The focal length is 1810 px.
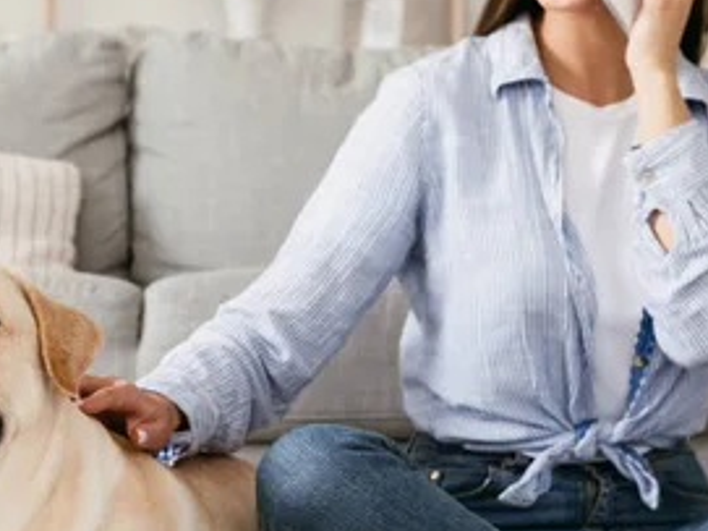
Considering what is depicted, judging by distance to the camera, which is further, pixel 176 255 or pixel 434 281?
pixel 176 255

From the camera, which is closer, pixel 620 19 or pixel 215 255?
pixel 620 19

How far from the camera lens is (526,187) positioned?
6.00 ft

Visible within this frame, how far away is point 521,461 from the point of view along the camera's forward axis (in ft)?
5.88

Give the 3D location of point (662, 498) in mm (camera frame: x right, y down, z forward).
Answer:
(306, 232, 1825)

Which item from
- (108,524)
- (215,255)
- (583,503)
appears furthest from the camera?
(215,255)

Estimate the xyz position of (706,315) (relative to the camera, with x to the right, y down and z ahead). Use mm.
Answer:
(325, 47, 1709)

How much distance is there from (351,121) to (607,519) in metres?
1.29

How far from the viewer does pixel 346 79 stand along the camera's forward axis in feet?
10.0

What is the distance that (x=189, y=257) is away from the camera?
9.59 feet

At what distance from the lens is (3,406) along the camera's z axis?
1425mm

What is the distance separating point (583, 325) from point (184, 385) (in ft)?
1.29

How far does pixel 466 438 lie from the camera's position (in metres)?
1.81

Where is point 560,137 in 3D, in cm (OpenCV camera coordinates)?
(21, -13, 185)

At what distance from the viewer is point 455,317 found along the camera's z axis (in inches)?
71.9

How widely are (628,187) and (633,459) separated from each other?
0.89ft

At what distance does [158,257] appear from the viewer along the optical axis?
116 inches

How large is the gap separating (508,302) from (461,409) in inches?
4.8

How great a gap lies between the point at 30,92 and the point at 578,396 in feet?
4.98

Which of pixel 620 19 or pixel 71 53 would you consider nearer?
pixel 620 19

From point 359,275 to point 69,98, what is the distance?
4.39 feet

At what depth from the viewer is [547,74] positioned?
6.28 ft

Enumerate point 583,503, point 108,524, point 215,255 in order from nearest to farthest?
point 108,524 < point 583,503 < point 215,255
